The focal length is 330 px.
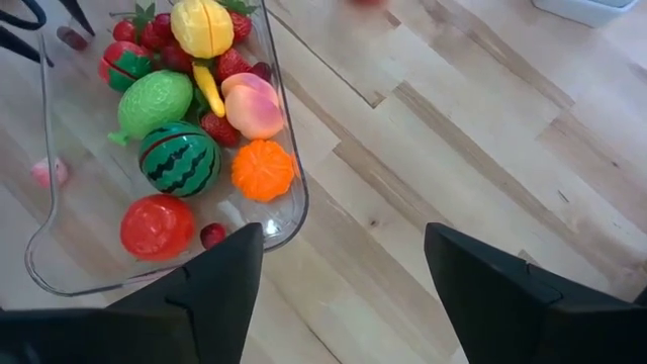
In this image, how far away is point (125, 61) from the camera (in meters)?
0.281

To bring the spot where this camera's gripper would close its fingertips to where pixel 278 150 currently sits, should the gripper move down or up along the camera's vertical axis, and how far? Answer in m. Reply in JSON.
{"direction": "up", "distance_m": 0.043}

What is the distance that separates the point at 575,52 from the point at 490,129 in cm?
12.3

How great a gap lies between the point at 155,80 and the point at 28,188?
0.545 ft

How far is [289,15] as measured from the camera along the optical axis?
13.15 inches

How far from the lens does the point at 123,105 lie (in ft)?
0.882

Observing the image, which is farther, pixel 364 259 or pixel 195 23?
pixel 364 259

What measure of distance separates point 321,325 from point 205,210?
14.5 centimetres

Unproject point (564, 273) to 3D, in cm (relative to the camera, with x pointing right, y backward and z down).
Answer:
(21.4, -28.8, 8.3)

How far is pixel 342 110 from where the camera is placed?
1.037 ft

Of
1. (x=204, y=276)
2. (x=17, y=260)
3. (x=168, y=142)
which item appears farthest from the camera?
(x=17, y=260)

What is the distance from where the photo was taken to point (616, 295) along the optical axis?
0.284m

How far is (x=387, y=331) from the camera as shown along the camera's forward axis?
282 millimetres

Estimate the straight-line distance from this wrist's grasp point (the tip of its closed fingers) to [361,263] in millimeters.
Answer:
192

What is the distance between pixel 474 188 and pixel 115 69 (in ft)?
1.096

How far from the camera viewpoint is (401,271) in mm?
290

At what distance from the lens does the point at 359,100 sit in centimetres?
31.8

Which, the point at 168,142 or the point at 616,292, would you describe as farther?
the point at 616,292

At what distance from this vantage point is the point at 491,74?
32.2 centimetres

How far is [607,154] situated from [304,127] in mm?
286

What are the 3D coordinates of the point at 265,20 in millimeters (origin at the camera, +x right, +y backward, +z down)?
(-58, -333, -162)

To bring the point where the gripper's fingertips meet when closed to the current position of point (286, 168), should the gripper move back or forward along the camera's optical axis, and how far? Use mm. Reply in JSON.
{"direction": "forward", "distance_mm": 164}

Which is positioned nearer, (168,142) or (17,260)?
(168,142)

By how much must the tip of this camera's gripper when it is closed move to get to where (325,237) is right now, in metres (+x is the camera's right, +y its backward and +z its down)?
(-0.008, -0.187, 0.033)

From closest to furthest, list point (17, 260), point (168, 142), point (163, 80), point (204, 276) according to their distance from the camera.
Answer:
point (204, 276)
point (168, 142)
point (163, 80)
point (17, 260)

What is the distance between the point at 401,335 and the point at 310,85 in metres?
0.242

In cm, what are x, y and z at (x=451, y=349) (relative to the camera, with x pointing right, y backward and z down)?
(11.0, -27.8, 14.4)
